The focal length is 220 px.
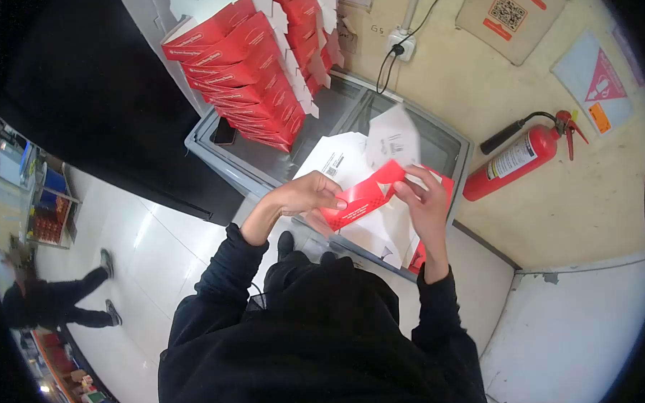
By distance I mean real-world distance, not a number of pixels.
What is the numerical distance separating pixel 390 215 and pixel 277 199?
1.062 feet

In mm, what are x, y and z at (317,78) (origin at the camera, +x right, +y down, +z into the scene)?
(-15, -381, 613)

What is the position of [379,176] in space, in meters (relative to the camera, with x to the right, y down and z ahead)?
(0.090, -0.040, 0.343)

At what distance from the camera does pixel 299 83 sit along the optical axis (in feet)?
1.614

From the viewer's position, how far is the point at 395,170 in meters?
0.336

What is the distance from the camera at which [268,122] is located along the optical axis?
512mm

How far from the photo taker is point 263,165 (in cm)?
133.5

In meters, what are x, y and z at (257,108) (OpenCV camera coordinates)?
(-0.150, -0.214, 0.464)

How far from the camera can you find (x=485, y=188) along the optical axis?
0.718 m

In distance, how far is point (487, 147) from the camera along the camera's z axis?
1.999 ft

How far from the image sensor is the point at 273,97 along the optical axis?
1.542ft

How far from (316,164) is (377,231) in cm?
23.6

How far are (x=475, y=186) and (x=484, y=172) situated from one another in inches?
3.12

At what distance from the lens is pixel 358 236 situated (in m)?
0.542

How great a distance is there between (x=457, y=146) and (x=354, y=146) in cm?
41.5

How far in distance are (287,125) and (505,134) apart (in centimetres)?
69.8

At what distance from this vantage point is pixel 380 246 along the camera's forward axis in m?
0.526

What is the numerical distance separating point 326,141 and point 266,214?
33.4cm
